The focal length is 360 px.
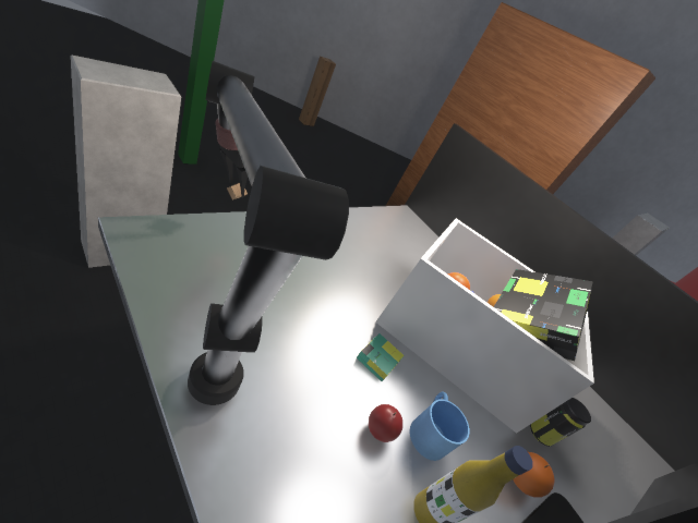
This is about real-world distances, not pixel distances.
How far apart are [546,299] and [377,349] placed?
0.388 meters

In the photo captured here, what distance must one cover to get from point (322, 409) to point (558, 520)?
49.7 centimetres

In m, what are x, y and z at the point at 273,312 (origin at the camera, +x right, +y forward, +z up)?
(-0.165, 0.773, -0.110)

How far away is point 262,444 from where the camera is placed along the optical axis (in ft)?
1.866

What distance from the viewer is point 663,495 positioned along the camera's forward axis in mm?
642

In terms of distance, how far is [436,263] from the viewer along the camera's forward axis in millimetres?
1057

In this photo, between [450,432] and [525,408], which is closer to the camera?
[450,432]

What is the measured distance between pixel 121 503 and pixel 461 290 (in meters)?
1.046

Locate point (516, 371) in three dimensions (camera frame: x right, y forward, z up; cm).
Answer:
(35.0, 74.4, -22.9)

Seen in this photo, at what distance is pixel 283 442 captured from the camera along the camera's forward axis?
0.583 meters

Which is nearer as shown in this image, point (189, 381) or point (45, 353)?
point (189, 381)

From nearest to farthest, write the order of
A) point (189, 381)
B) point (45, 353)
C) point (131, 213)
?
point (189, 381)
point (45, 353)
point (131, 213)

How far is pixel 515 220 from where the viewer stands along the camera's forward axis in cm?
114.9

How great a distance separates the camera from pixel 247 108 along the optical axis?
1.497ft

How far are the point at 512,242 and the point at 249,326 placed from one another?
98.2 centimetres

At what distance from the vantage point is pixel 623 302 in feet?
3.165

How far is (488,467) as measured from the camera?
19.35 inches
